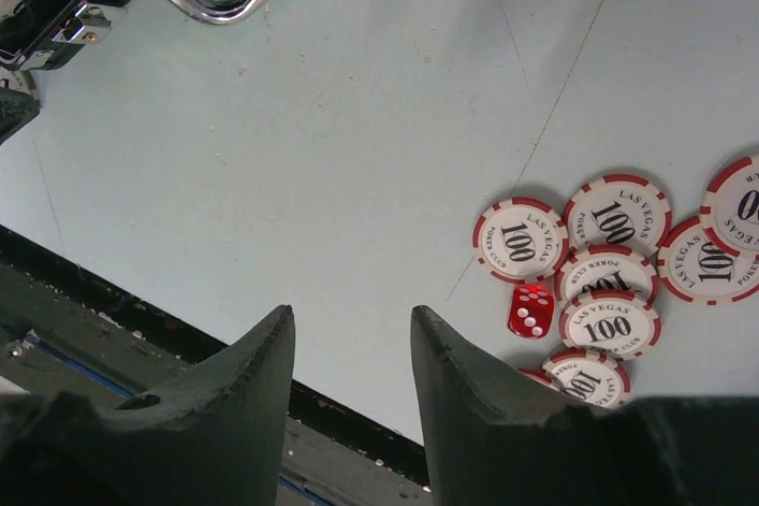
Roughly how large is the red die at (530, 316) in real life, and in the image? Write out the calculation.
True size ~ 2.4 cm
Edge pixels: (527, 338), (535, 285)
Size in the image = sqrt((535 - 527)**2 + (338 - 285)**2) = 54 px
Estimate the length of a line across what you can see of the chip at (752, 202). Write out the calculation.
True size ~ 3.7 cm
Edge pixels: (752, 157), (752, 257)
Size in the image = 257 - 157 = 100 px
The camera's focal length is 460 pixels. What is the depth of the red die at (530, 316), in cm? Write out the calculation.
Distance = focal length * true size / size in the image = 460 * 2.4 / 54 = 20.4 cm
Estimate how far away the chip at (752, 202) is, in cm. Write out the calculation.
Distance = focal length * true size / size in the image = 460 * 3.7 / 100 = 17.0 cm
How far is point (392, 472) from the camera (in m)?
0.284
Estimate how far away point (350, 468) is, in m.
0.295
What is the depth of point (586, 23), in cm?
16.7
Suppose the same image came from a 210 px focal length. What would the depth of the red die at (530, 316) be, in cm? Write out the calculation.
Distance = focal length * true size / size in the image = 210 * 2.4 / 54 = 9.3 cm
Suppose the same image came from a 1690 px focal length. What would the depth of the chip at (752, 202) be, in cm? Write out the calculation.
Distance = focal length * true size / size in the image = 1690 * 3.7 / 100 = 62.5 cm
